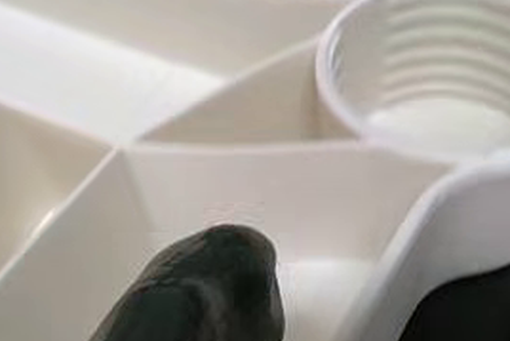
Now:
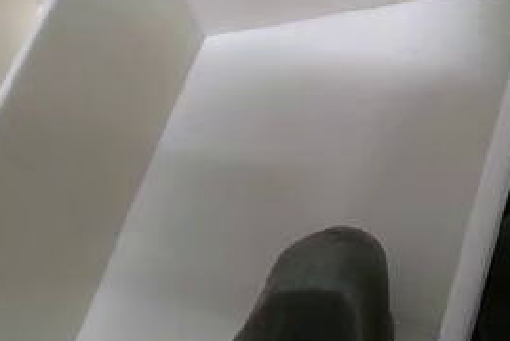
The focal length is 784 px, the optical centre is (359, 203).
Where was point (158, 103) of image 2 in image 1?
out of view
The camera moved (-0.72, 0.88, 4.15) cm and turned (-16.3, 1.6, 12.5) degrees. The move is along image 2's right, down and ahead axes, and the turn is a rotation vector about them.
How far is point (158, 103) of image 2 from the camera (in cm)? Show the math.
Match in image 1: out of view, so can't triangulate
Depth ≈ 13.9 cm
